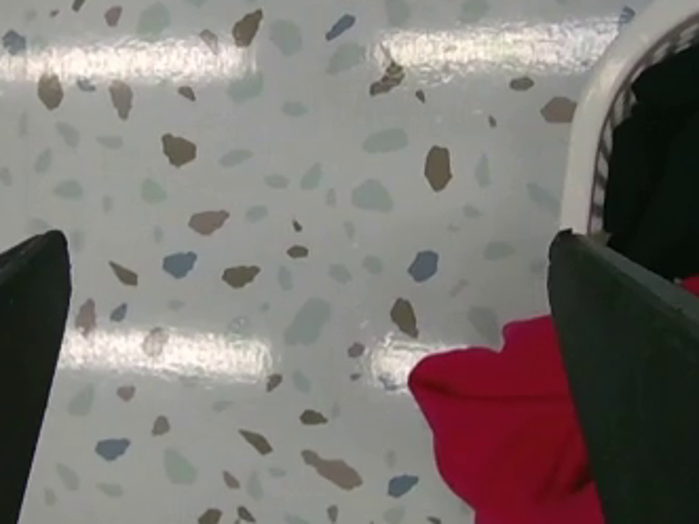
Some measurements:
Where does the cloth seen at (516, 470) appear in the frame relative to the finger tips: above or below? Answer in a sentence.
The cloth seen at (516, 470) appears below the finger tips in the frame.

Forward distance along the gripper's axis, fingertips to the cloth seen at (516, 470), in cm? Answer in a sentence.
The forward distance from the fingertips along the approach axis to the cloth seen at (516, 470) is 0.9 centimeters.

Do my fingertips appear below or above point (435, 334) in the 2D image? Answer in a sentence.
In the 2D image, the fingertips are above point (435, 334).

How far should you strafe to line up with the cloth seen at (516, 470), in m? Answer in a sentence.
Compared with the fingertips, the cloth seen at (516, 470) sits off to the side by 0.065 meters to the right.

